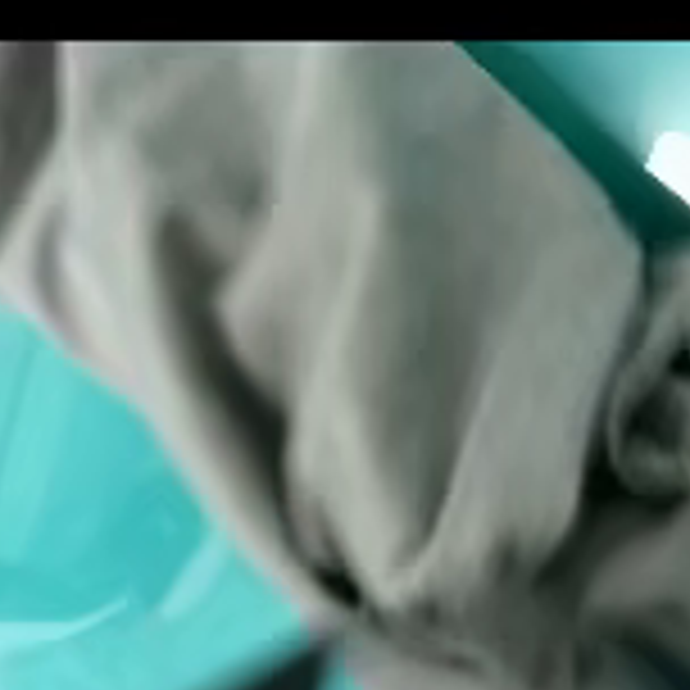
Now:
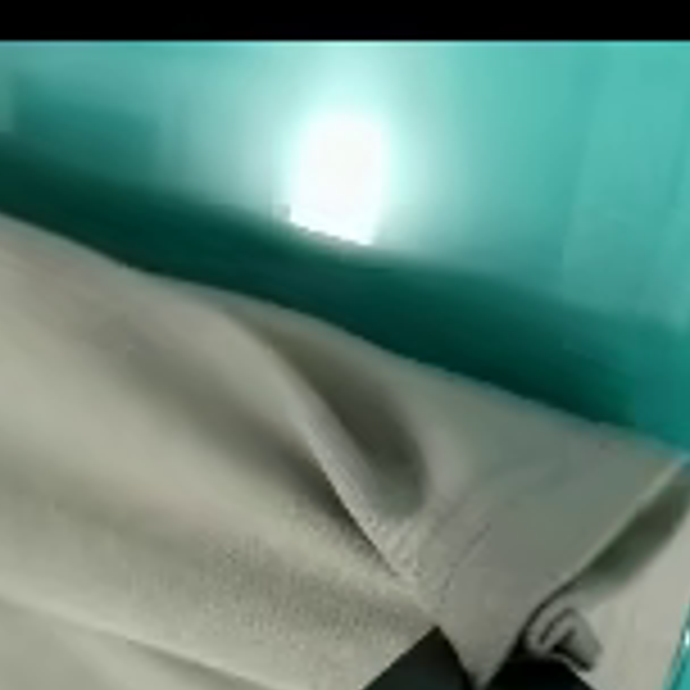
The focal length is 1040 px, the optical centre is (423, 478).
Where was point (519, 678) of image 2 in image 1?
on the gripper
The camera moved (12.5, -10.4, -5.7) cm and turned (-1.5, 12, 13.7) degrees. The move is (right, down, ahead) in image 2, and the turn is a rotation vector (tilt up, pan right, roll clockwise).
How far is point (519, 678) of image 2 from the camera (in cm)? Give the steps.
Match in image 1: it moves with the camera, so can't triangulate
Estimated depth ≈ 13.5 cm
